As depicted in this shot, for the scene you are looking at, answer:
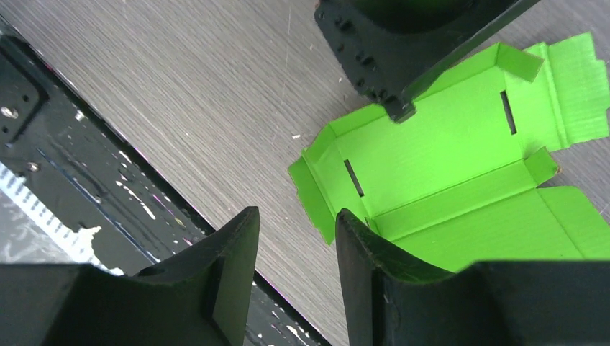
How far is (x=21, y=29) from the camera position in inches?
11.19

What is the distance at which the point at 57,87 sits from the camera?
28.7cm

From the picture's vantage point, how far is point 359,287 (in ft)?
0.283

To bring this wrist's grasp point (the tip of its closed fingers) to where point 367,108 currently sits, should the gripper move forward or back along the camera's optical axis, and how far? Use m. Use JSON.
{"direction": "forward", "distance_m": 0.094}

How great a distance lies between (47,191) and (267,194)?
225 mm

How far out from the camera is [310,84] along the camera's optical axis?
253 mm

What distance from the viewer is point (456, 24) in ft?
0.344

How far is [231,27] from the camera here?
25.5 cm

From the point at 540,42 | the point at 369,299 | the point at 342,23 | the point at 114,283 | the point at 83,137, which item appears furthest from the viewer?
the point at 83,137

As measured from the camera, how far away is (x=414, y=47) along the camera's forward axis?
11.4cm

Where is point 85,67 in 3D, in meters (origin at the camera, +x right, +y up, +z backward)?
(-0.196, 0.100, -0.281)

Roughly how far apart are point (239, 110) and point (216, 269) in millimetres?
207

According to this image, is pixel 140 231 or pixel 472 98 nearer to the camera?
pixel 472 98

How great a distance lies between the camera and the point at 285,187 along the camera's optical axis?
0.271 metres

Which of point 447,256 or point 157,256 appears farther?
point 157,256

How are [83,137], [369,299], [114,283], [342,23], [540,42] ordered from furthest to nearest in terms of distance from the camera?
1. [83,137]
2. [540,42]
3. [342,23]
4. [369,299]
5. [114,283]

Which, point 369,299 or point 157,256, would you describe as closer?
point 369,299

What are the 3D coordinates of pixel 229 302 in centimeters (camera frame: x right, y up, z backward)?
(-2.0, -3.5, -8.6)

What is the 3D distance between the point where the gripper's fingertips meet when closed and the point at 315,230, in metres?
0.129

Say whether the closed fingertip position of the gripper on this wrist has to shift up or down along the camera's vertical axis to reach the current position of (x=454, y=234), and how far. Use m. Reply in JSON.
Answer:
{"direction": "down", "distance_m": 0.025}

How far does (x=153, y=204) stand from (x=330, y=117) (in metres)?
0.184

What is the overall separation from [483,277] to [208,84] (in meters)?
0.268

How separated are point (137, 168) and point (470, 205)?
0.289 metres

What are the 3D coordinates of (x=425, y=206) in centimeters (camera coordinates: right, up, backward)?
(10.0, -2.4, -25.0)

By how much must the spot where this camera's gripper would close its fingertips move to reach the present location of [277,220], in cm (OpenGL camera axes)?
(-1.8, -2.1, -12.9)

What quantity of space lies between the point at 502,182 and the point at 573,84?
3.36 inches

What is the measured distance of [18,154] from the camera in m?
0.303
